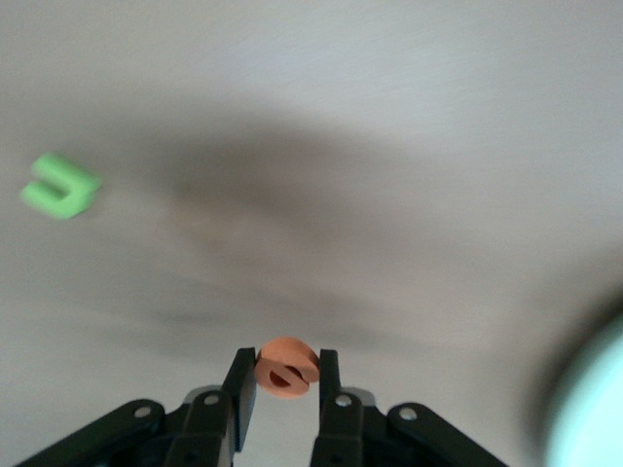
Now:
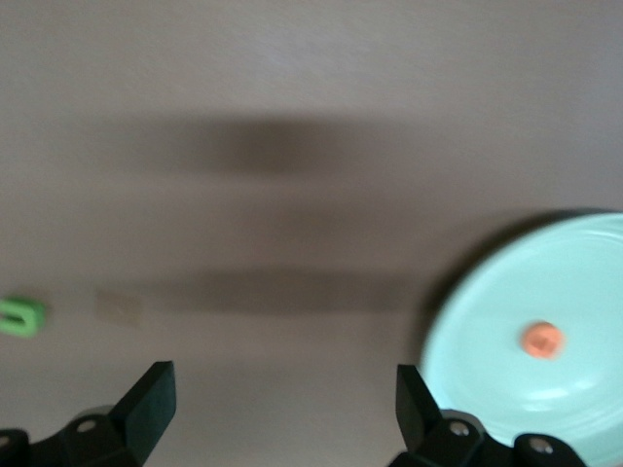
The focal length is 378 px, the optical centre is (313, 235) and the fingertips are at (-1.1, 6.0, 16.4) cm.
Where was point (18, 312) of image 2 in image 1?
[66, 183]
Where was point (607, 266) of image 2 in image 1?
out of view
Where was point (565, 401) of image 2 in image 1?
out of view
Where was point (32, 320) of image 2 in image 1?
[80, 199]
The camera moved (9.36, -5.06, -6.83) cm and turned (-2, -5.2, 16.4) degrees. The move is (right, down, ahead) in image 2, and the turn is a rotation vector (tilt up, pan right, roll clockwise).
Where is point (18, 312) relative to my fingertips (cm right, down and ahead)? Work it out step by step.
Match in image 1: (66, 183)
Lens distortion: small
With the camera's turn undone = (66, 183) rotated by (2, 5.2, -16.4) degrees = (105, 236)
Disparity in x = 105 - 18 = 87 px
Pixels from centre = 105 - 313 = -208 px
Depth = (focal length * move right - pixels from centre * move ahead) / disparity = (378 * 9.36 - (-208) * (-6.83)) / 87 = (3538.08 - 1420.64) / 87 = 2117.44 / 87 = 24.3 cm
Right of the camera: about -19.3 cm
Down from the camera: about 5.1 cm
Offset = (right, down, depth) - fingertips = (-19.3, 5.1, 24.3) - (-1.1, 6.0, 16.4) = (-18.2, -0.9, 7.9) cm
Would the fingertips close on that exact spot? no
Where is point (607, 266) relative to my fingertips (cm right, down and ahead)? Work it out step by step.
Match in image 1: out of view, so can't triangulate
Depth by eye: about 23.7 cm
Right of the camera: about 18.7 cm
Down from the camera: about 2.0 cm
Offset = (right, down, depth) - fingertips = (18.7, 2.0, 23.7) - (-1.1, 6.0, 16.4) = (19.8, -4.0, 7.3) cm
Would the fingertips close on that exact spot? no
